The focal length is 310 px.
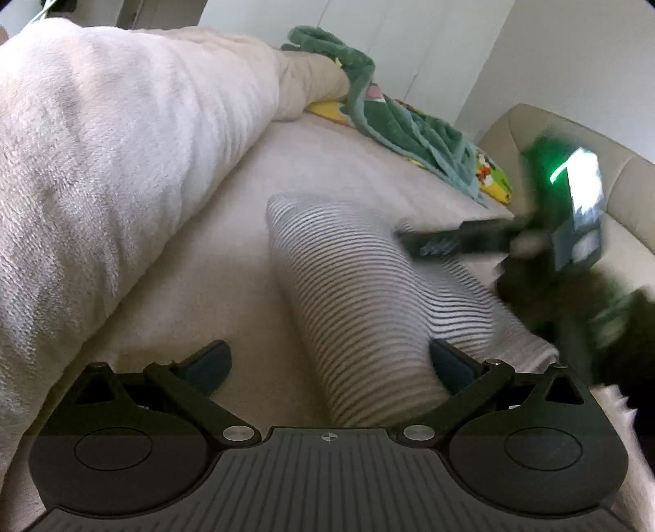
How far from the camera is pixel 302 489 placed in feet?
0.148

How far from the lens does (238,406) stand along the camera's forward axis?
11.9 cm

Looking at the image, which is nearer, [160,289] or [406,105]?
[160,289]

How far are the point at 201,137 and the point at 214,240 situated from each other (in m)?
0.074

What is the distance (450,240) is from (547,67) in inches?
72.10

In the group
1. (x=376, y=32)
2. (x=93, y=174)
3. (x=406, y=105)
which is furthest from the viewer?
(x=376, y=32)

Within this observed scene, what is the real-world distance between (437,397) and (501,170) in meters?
1.299

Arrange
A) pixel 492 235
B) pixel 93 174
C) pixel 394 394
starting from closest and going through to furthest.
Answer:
pixel 93 174
pixel 394 394
pixel 492 235

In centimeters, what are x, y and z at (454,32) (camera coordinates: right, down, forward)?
(81.9, -162.5, 150.0)

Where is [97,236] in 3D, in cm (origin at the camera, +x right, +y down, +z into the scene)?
(-7.6, -1.1, 7.7)

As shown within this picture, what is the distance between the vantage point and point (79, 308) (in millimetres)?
72

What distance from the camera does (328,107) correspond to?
85.9 cm

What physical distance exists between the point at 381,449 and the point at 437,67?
7.394 ft

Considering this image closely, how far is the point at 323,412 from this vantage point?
0.445ft

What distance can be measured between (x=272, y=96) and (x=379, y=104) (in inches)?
25.24

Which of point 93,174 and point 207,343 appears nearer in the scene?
point 93,174

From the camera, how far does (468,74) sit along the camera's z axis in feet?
5.498

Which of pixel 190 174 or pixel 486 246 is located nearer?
pixel 190 174

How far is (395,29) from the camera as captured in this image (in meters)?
1.512

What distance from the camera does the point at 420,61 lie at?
1645 millimetres

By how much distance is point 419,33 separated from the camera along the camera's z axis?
152.3cm

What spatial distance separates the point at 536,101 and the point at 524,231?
1.698 m

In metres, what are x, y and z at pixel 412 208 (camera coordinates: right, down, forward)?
(0.120, -0.097, 0.456)
